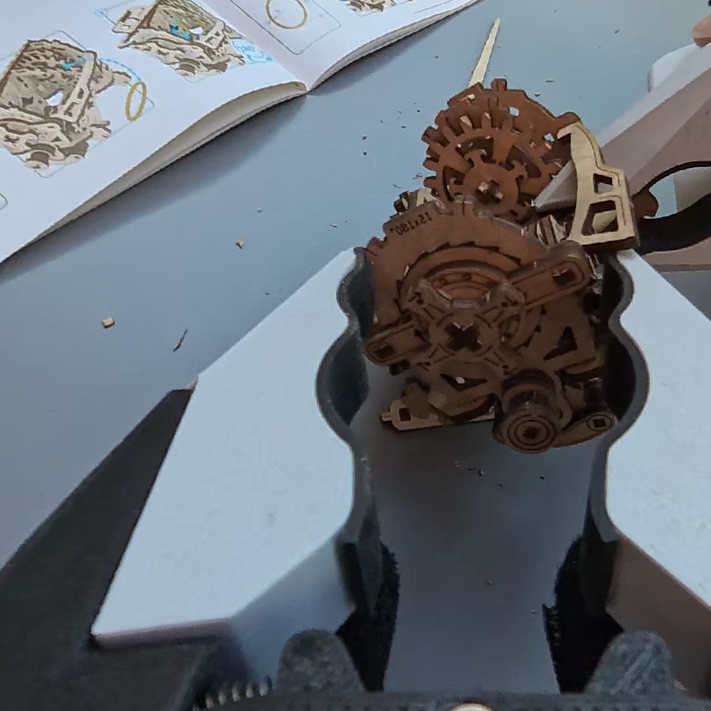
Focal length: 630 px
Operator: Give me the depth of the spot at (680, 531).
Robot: About 0.066 m
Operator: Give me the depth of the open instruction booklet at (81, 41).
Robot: About 0.232 m
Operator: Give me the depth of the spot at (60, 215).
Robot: About 0.210 m
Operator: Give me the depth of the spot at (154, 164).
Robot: About 0.227 m
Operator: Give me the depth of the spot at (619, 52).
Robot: About 0.298 m
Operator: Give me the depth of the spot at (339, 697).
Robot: About 0.057 m
